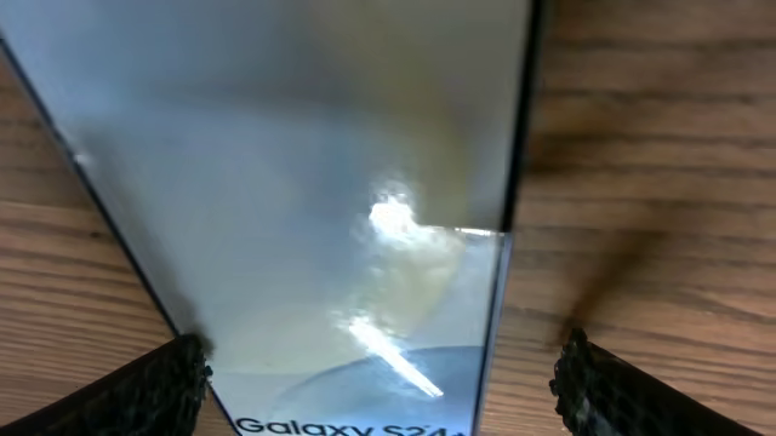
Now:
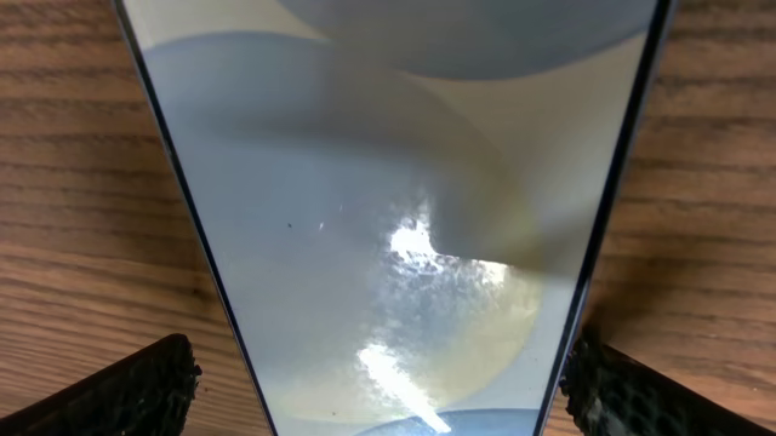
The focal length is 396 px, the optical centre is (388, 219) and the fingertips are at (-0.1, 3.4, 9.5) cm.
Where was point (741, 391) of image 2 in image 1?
[695, 317]
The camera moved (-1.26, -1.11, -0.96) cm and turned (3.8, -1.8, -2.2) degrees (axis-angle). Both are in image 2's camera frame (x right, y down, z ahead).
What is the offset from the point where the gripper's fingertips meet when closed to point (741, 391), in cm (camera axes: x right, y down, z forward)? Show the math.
In image 1: (695, 317)
Lens distortion: small
Corrected for the turn = (695, 317) rotated by (-3.8, 1.8, 2.2) degrees = (717, 361)
Disparity in y = 361 - 391 = -30 px
Pixels from centre = 361 - 219 = 142 px
Depth = (focal length · move down - pixels from centre · move ahead) / disparity = (396 · (-1.11) - 142 · (-0.96)) / (-30) = (-439.56 - (-136.32)) / (-30) = -303.24 / (-30) = 10.1 cm
Right of the camera = (x - centre x) · depth / focal length = (741 - 388) · 10.1 / 396 = 9.0 cm
Down from the camera = (y - centre y) · depth / focal length = (391 - 219) · 10.1 / 396 = 4.4 cm
Offset = (right, down, depth) - fingertips = (9.0, 4.4, 10.1) - (-0.1, 3.4, 9.5) = (9.1, 1.0, 0.6) cm
Between the fingers? no
